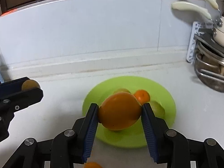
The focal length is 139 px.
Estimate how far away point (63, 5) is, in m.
0.354
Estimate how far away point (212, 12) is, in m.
0.415
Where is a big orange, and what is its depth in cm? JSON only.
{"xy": [119, 114], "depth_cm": 10.7}
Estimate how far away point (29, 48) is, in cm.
40.2
